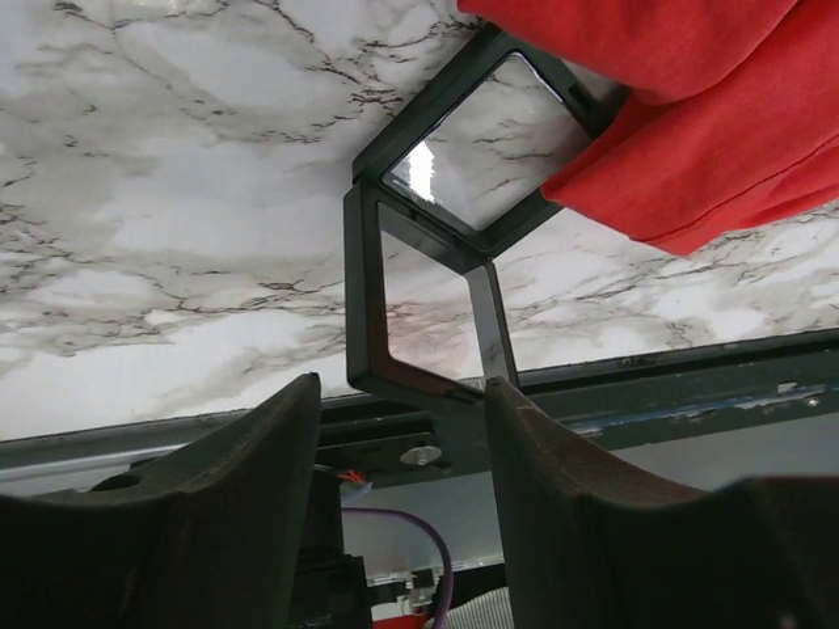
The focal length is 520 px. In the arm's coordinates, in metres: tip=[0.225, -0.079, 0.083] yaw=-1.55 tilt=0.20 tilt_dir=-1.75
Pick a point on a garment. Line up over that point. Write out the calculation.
Garment: pixel (721, 143)
Where the gripper would land: (401, 385)
Gap right in the picture ~ 0.096 m
Gap up in the picture ~ 0.048 m
Picture right, in the arm's axes = (cos(yaw), sin(yaw)) = (cos(-1.55), sin(-1.55)) = (0.021, -1.000)
Picture up, in the arm's axes = (-sin(yaw), cos(yaw)) = (1.000, 0.021)
Move = gap right * picture right + gap up * picture up = 0.096 * (0.021, -1.000) + 0.048 * (1.000, 0.021) = (0.050, -0.095) m
New position = tip + move = (0.225, -0.079) + (0.050, -0.095) = (0.275, -0.174) m
Length of the move = sqrt(0.050**2 + (-0.095)**2) = 0.107 m
Already lined up (within 0.02 m)? 0.107 >= 0.02, so no
